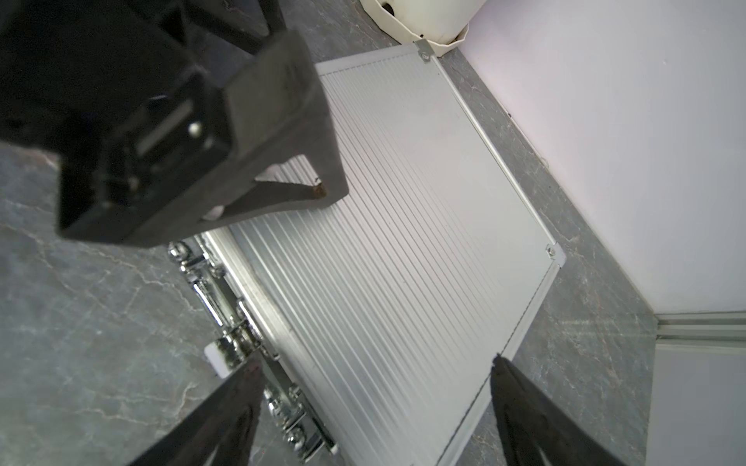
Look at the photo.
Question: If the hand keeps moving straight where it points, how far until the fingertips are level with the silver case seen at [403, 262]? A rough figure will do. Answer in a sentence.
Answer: It's 10 centimetres.

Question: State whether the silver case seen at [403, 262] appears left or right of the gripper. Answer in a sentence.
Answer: For the silver case seen at [403, 262], it's right.

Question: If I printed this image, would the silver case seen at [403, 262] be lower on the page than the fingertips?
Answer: No.

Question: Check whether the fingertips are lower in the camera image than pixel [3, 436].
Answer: No.

